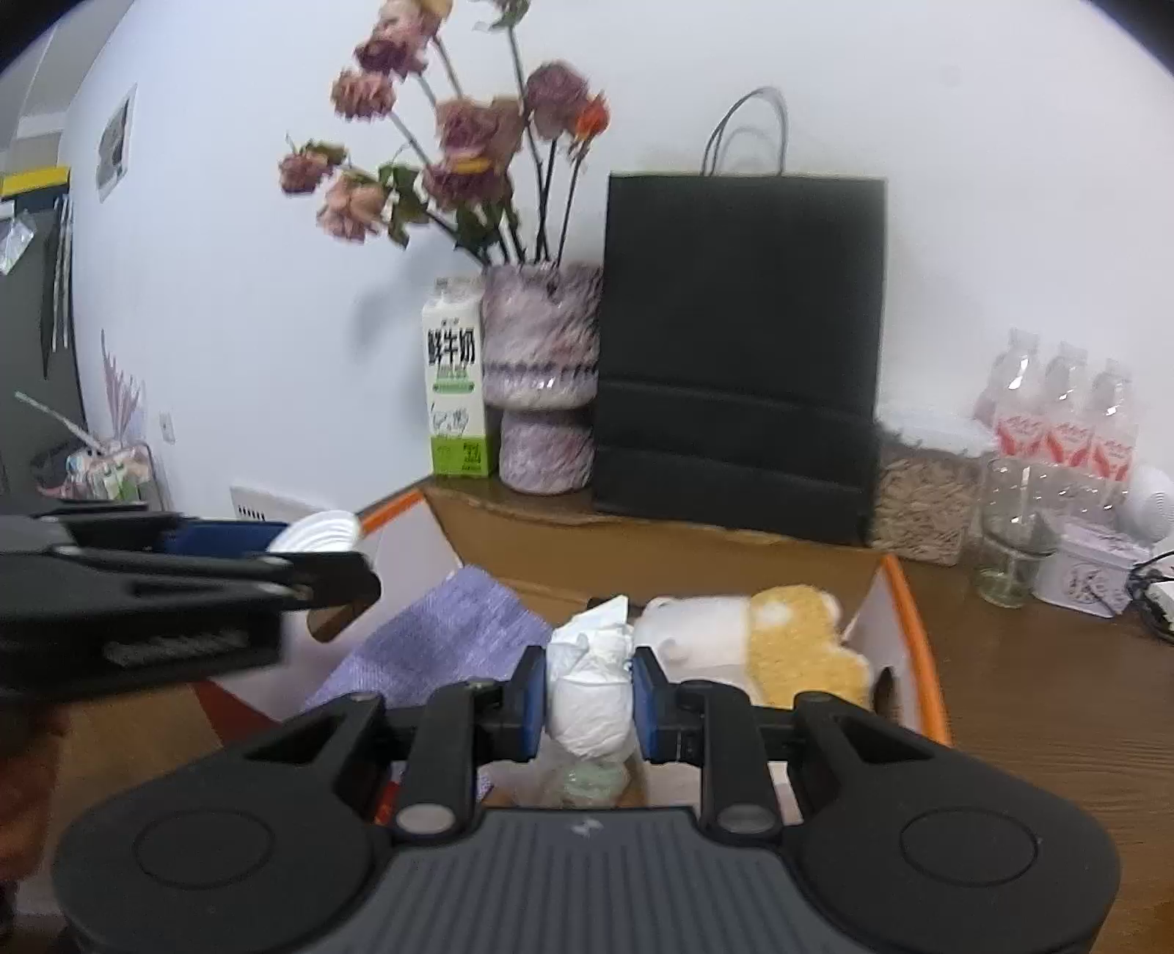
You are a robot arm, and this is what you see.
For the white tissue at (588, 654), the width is 2 cm.
